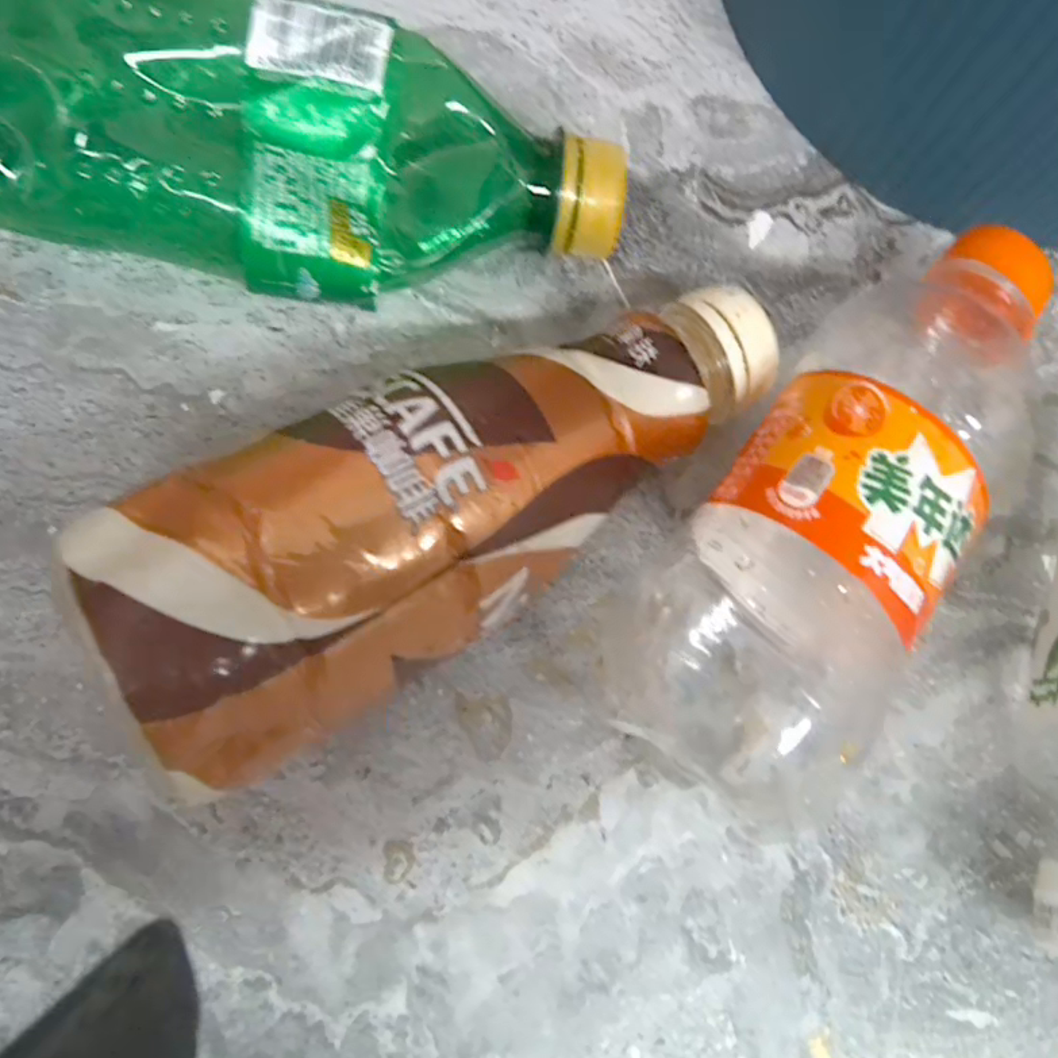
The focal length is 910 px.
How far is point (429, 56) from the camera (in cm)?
22.4
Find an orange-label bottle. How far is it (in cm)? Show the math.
Pixel: (861, 472)
Edges: (769, 416), (958, 559)
Size in the image = sqrt((958 - 769)**2 + (559 - 416)**2) = 237 px
True size ~ 5.1 cm
Depth = focal length * true size / size in the image = 910 * 5.1 / 237 = 19.6 cm
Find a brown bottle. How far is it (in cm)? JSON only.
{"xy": [330, 557], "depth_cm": 16.6}
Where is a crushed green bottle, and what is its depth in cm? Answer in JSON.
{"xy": [249, 134], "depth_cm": 21.2}
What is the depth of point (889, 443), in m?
0.198
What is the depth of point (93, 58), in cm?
19.8
